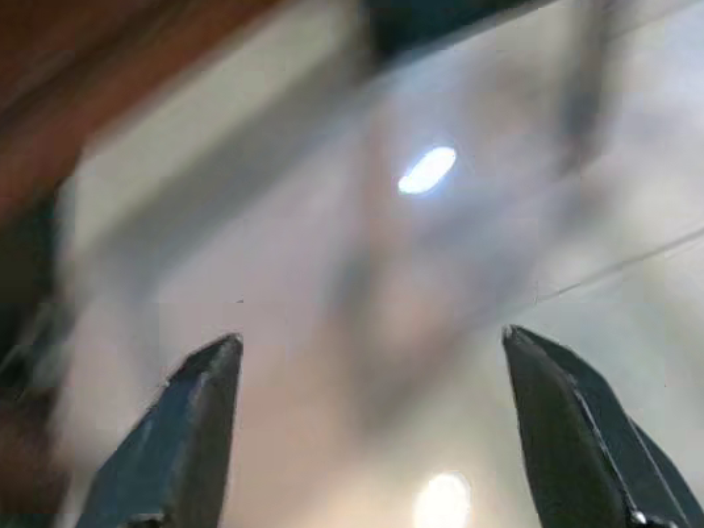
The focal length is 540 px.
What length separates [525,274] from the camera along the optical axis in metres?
0.89

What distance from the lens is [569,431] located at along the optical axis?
0.08 metres

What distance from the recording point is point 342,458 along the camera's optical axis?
797 millimetres

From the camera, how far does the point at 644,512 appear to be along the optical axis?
0.07 metres

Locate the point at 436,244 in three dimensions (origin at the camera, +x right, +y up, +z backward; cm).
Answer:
(14.9, 3.3, -95.4)

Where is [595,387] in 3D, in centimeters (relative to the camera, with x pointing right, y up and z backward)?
(3.9, -2.0, -8.6)

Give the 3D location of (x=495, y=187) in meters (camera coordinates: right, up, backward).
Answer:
(0.264, 0.140, -0.998)

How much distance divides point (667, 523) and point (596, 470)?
0.036 ft

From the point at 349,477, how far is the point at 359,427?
0.248 feet

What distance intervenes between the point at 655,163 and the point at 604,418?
40.10 inches

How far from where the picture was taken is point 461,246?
943 millimetres

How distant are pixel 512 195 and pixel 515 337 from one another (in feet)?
2.95

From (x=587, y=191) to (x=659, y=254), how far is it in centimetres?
16.3

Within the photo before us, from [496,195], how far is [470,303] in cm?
22.8

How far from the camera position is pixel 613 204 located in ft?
3.03

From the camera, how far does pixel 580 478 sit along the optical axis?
79 mm

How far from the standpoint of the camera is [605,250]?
2.898ft

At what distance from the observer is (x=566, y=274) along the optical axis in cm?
87.5
